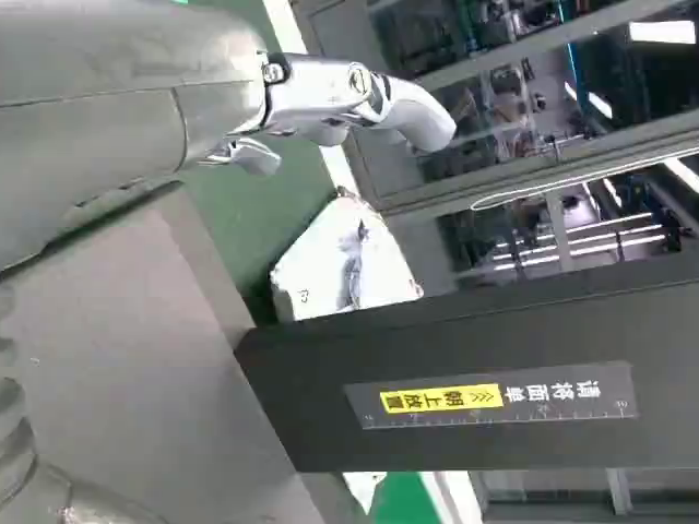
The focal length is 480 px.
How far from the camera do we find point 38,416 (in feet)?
0.864

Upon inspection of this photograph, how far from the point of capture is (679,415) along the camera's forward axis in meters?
0.337

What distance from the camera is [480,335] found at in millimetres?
355

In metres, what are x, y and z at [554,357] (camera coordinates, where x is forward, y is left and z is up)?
(0.345, -0.146, -0.069)

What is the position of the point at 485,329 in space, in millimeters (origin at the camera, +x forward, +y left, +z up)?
(351, -99, -49)

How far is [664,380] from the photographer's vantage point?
32.9 centimetres

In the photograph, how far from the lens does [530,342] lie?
345 millimetres

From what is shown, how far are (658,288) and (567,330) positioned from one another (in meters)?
0.060

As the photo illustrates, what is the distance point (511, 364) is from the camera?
357 mm

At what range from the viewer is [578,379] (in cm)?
34.7

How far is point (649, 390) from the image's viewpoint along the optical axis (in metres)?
0.335

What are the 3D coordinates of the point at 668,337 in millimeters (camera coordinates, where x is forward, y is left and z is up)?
(315, -207, -49)

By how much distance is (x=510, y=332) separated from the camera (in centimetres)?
34.6
